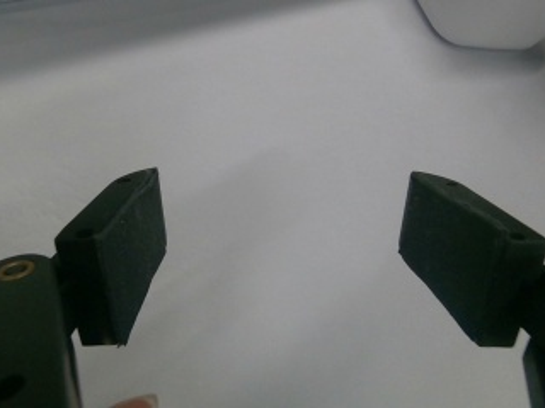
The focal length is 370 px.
| distance camera to the spot at pixel [121, 201] | 8.2 centimeters. |
| distance camera to the spot at pixel [297, 181] | 19.6 centimeters. |
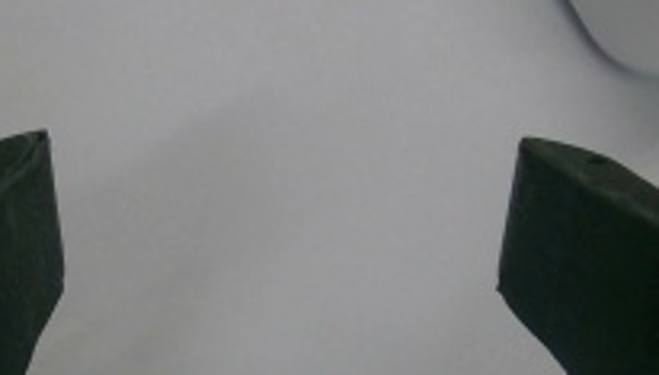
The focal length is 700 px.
| distance camera to the spot at pixel [539, 27] | 26.0 centimeters. |
| distance camera to the spot at pixel [190, 325] | 15.7 centimeters. |
